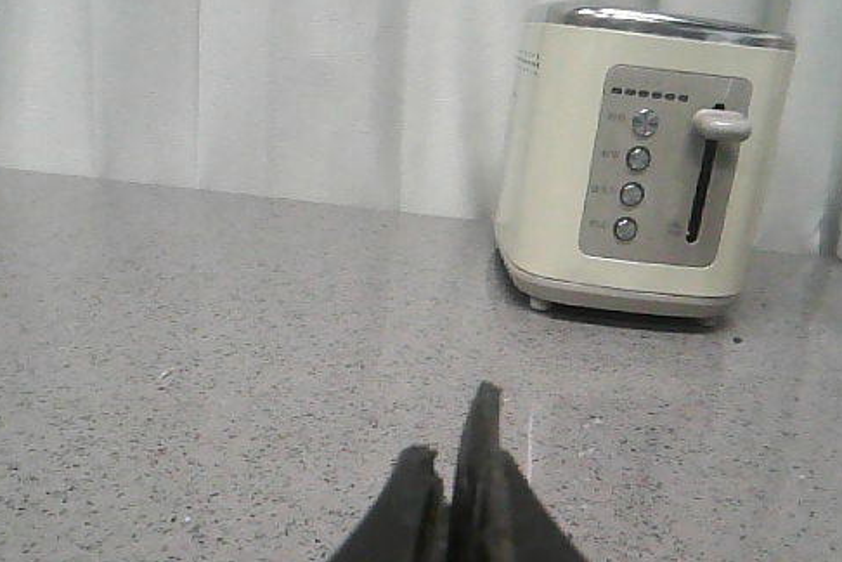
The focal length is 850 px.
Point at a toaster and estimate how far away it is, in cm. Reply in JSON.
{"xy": [645, 113], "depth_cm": 47.5}
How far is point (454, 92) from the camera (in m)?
0.740
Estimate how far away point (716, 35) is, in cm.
46.3
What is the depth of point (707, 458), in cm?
36.7
